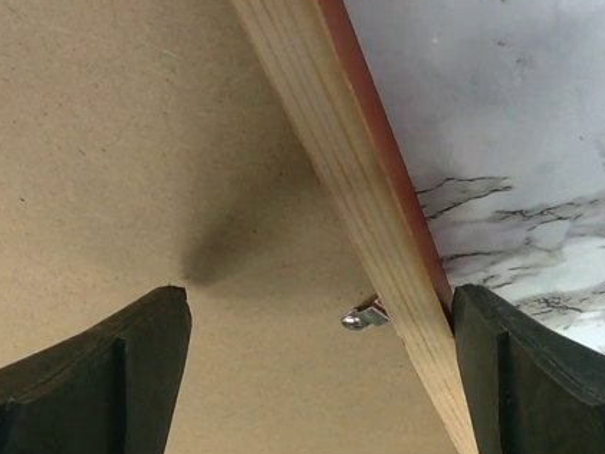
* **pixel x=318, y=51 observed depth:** 10 cm.
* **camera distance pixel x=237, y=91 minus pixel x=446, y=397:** -4 cm.
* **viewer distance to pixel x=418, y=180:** 14 cm.
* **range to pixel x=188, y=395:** 21 cm.
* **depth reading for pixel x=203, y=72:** 12 cm.
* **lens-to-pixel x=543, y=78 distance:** 12 cm.
